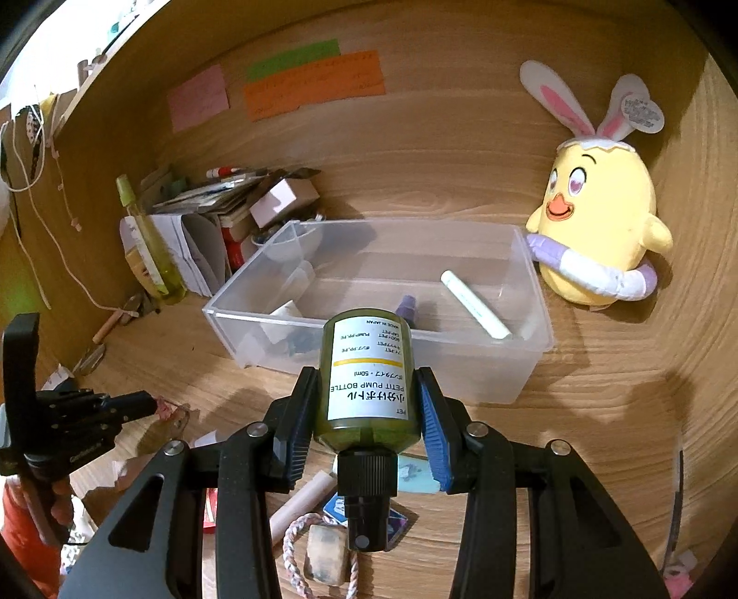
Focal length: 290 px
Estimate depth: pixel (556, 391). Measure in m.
Its depth is about 0.188 m.
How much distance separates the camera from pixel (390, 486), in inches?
Somewhere near 3.2 in.
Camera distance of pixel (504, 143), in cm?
Pixel (504, 143) sits about 28.7 cm away.
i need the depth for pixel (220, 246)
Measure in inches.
I'd estimate 13.9 in.
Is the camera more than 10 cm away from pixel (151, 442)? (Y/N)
Y
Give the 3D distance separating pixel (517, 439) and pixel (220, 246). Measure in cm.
It's about 40.4 cm.
